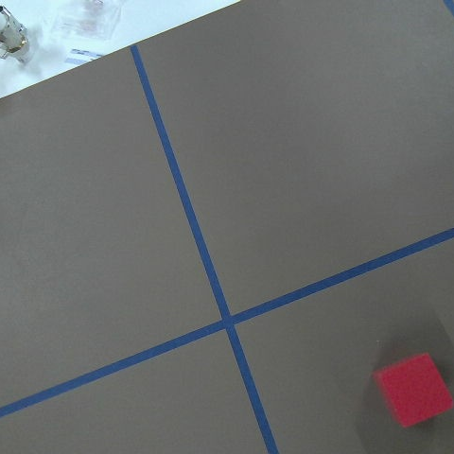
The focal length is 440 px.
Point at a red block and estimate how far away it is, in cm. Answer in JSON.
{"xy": [411, 385], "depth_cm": 38.9}
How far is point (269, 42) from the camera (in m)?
0.57
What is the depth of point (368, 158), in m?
0.51
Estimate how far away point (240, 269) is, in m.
0.49
